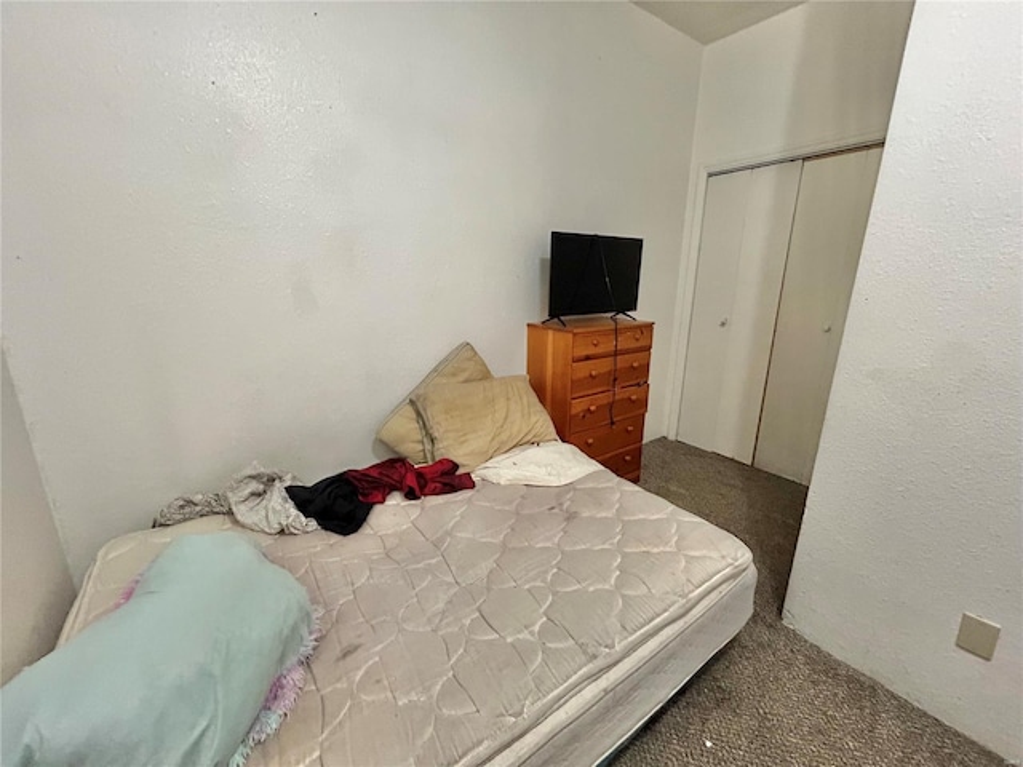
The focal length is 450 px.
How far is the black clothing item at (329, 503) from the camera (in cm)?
158.1
